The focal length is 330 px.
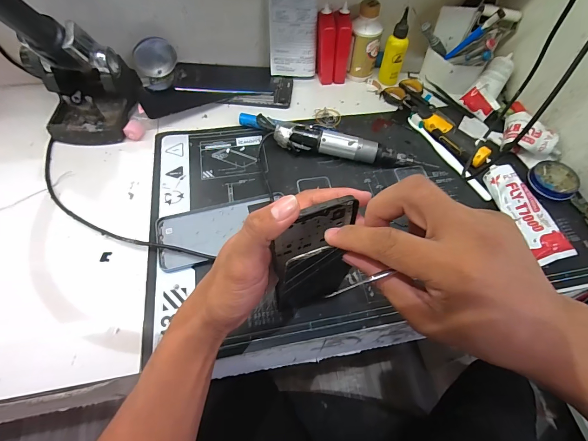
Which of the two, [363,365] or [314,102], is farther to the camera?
[363,365]

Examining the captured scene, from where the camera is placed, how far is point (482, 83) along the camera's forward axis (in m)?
0.53

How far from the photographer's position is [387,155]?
463 mm

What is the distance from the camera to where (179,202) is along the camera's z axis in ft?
1.45

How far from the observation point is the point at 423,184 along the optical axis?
183mm

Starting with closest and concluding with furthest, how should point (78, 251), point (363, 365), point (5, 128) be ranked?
1. point (78, 251)
2. point (5, 128)
3. point (363, 365)

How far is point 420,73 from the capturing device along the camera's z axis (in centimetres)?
59.4

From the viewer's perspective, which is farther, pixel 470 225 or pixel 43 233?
pixel 43 233

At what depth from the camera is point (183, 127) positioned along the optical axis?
522 mm

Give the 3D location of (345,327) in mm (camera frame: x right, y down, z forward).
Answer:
(58, 118, 355)

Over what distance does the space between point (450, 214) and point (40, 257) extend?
442 mm

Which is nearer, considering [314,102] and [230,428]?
[230,428]

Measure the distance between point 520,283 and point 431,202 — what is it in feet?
0.21

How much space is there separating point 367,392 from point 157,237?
2.973 ft

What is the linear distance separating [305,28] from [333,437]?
0.69 m

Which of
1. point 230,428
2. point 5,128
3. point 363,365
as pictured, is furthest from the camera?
point 363,365

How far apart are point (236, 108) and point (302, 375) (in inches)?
33.02

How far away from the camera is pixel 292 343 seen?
1.165ft

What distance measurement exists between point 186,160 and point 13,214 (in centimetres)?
21.8

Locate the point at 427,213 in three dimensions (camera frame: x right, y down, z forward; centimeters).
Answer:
(7.6, -0.4, 18.1)

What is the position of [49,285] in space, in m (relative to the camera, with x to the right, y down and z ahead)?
(-0.269, 0.072, 0.378)

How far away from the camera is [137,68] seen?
547 millimetres

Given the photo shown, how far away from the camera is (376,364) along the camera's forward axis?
42.14 inches
